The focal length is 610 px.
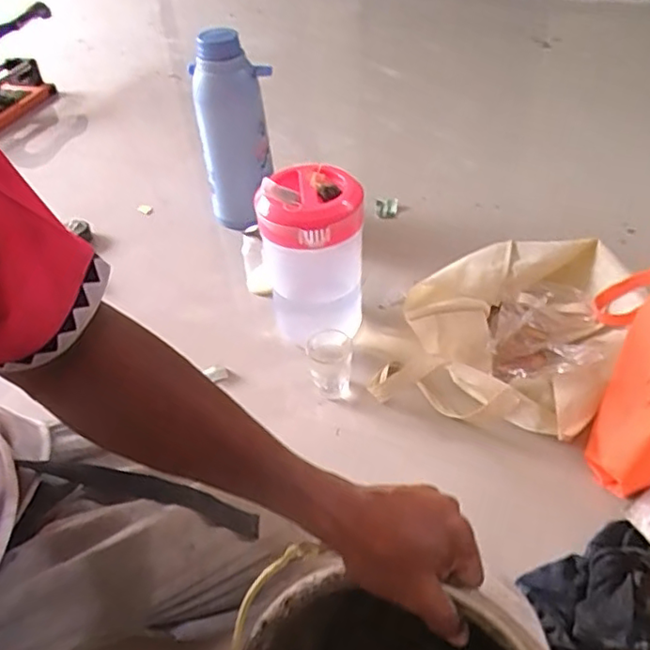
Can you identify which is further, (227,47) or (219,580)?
(227,47)

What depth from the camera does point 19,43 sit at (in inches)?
72.93

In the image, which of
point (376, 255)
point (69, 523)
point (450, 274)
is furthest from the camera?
point (376, 255)

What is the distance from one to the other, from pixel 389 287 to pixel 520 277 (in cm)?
23.2

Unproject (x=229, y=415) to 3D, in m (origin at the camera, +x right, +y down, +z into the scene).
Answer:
(-0.068, 0.065, 0.436)

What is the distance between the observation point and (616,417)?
0.76 m

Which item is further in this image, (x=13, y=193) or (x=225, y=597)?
(x=225, y=597)

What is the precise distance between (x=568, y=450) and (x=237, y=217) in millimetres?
734

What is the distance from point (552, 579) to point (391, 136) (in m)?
1.39

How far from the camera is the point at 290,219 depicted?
2.756ft

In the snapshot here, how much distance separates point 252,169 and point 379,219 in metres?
0.29

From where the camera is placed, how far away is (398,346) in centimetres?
100.1

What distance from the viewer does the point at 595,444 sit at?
2.600ft

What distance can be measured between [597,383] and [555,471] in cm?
13.4

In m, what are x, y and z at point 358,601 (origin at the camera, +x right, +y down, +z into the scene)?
(0.031, 0.253, 0.558)

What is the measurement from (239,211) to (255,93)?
223 mm

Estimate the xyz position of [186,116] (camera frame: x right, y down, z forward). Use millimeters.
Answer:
(-524, -790, 2306)

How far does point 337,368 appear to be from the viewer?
904mm

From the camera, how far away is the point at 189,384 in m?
0.44

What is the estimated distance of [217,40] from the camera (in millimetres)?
1071

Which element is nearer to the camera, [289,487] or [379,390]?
[289,487]

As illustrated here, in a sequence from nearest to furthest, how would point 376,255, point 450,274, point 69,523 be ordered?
1. point 69,523
2. point 450,274
3. point 376,255

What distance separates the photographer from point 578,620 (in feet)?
2.12
